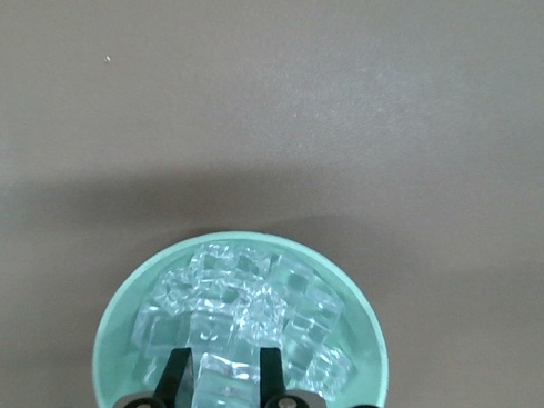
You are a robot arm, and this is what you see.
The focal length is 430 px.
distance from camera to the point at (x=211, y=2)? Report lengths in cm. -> About 22.3 centimeters.
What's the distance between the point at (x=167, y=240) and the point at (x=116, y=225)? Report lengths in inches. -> The distance is about 1.2 inches.
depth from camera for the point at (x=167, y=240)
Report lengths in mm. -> 239 millimeters from the camera.
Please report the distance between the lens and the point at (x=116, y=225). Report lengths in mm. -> 237 millimeters, roughly.
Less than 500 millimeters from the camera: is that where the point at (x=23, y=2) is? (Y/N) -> Y
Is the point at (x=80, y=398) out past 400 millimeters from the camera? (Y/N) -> N
